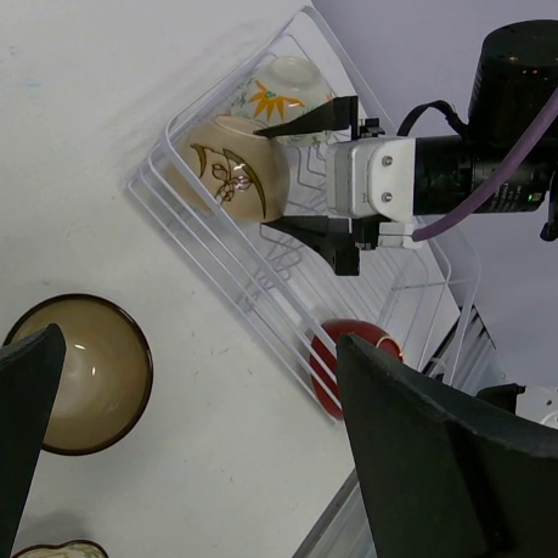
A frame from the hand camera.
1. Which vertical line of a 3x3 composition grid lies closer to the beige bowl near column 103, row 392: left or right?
left
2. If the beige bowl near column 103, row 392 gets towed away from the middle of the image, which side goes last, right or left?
right
